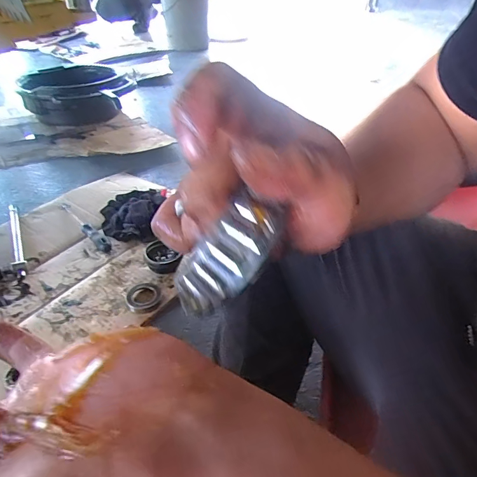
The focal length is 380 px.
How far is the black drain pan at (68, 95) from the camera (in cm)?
140.5
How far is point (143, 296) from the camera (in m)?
0.665
